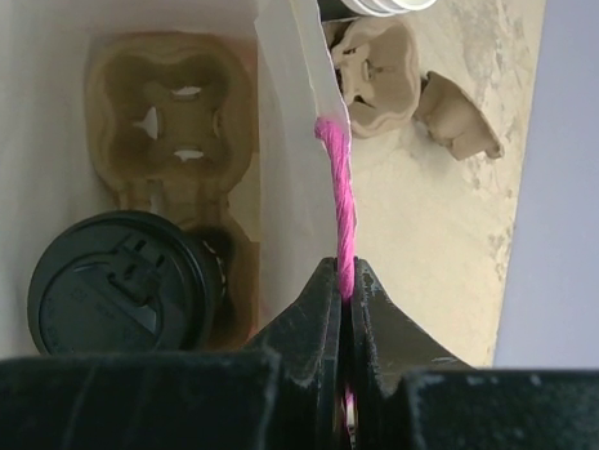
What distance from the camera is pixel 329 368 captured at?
7.3 centimetres

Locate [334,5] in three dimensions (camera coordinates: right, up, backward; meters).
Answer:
(0.027, 0.169, -0.384)

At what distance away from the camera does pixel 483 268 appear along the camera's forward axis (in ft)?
2.20

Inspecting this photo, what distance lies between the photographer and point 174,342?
230mm

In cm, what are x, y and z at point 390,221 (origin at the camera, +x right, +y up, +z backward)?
(10.2, 0.5, -55.7)

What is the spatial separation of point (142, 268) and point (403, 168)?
386 millimetres

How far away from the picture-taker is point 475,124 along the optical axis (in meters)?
0.50

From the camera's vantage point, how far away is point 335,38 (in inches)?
17.12

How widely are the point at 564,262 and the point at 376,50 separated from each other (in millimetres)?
388

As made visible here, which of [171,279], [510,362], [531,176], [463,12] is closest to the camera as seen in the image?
[510,362]

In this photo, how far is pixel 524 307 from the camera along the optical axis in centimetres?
68.0

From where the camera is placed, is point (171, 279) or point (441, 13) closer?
point (171, 279)

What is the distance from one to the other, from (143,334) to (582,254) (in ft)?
1.92

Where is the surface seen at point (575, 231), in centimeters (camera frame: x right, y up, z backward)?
(36.3, -0.9, -63.4)

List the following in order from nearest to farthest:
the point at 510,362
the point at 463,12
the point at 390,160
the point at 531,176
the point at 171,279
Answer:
1. the point at 510,362
2. the point at 171,279
3. the point at 390,160
4. the point at 463,12
5. the point at 531,176

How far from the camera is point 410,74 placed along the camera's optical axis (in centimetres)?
47.4

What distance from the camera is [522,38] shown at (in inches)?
26.35

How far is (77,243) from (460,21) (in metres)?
0.52

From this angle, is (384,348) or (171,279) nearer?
(384,348)

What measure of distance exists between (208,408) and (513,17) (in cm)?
74.6

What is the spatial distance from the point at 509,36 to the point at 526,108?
0.11 meters

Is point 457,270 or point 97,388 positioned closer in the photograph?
point 97,388

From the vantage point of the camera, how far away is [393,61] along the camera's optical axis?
475 mm
